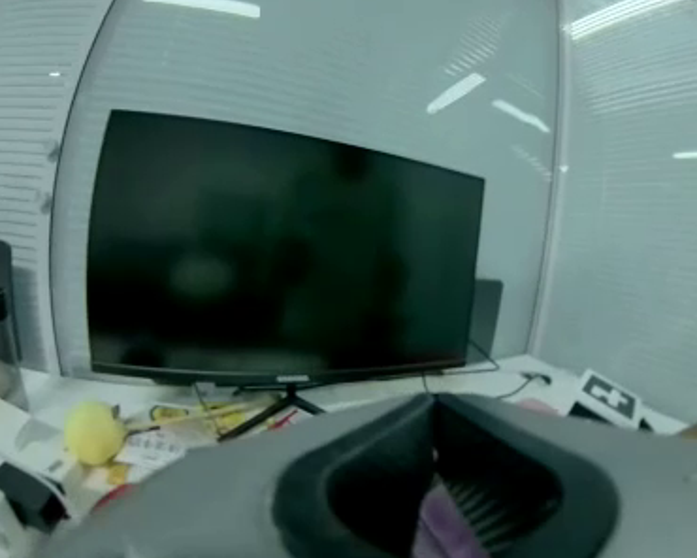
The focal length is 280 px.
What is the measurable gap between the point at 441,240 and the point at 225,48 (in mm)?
592

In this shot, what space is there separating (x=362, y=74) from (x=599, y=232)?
0.802 metres

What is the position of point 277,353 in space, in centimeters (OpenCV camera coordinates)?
(-11.1, 11.4, 44.6)

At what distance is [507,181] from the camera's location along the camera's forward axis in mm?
714

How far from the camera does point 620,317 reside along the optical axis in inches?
22.28

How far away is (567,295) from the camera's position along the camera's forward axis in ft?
2.418

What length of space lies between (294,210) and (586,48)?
1.130m

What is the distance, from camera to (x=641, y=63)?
0.414 meters

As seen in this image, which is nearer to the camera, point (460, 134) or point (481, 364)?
point (460, 134)

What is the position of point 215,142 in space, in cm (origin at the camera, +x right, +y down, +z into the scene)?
(-19.9, -19.0, 38.5)

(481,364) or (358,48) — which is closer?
(358,48)

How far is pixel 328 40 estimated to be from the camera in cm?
52.6

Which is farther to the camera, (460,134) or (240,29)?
(460,134)

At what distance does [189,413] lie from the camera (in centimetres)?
46.7

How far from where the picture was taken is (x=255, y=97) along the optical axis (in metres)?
0.523

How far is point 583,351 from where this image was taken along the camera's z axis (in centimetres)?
67.8

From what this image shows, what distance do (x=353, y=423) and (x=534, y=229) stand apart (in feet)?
3.039

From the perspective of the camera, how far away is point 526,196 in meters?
0.742

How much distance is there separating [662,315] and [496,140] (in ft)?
2.226

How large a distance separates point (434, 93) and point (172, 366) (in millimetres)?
784

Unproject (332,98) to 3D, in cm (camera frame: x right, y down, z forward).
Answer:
(-5.0, -38.7, 55.9)
